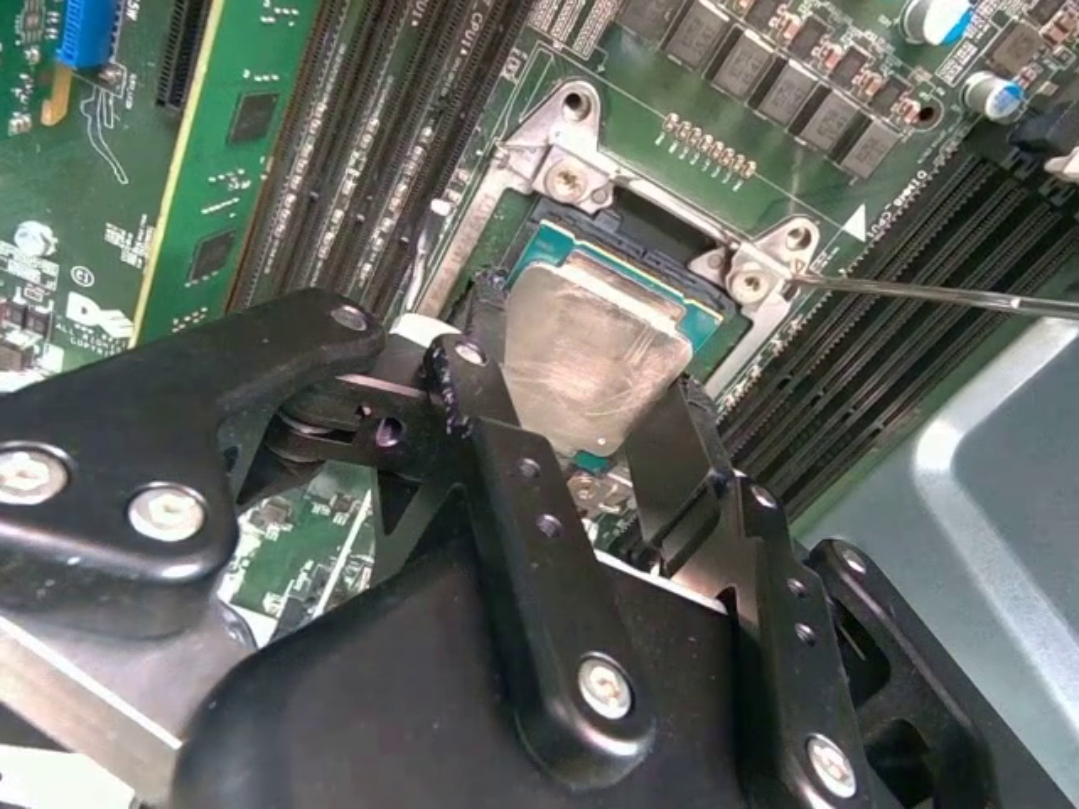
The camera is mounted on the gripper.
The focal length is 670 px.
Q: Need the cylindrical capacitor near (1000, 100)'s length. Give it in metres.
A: It's 0.011 m long.
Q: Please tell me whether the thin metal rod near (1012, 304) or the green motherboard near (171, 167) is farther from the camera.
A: I'd go with the green motherboard.
